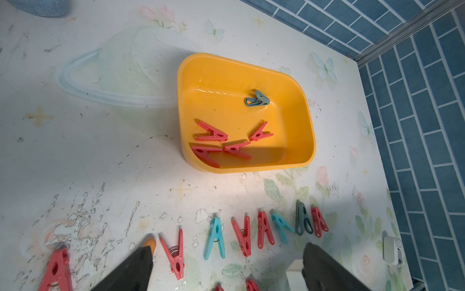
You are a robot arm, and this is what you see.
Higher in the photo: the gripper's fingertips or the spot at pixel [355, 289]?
the gripper's fingertips
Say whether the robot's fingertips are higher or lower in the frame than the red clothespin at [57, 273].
higher
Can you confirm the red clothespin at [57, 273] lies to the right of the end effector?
no
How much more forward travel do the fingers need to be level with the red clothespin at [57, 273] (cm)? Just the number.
3.4
